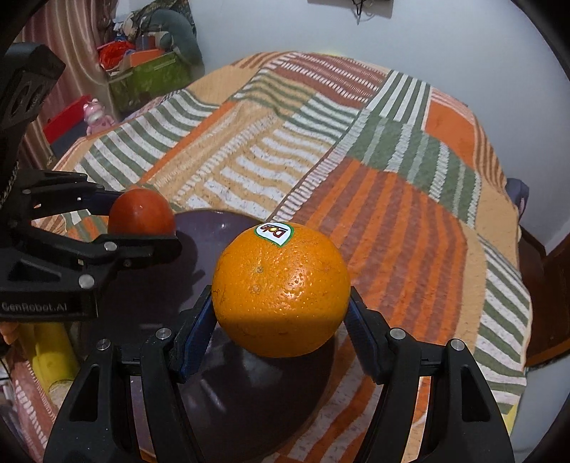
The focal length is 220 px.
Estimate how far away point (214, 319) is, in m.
0.098
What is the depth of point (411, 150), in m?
0.245
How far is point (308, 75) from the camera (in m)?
0.313
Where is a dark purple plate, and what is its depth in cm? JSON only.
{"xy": [246, 402], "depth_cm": 10.4}
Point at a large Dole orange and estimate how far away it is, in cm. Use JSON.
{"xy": [281, 282], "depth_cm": 8.0}
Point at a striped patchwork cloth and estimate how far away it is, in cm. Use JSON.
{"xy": [357, 151], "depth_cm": 25.3}
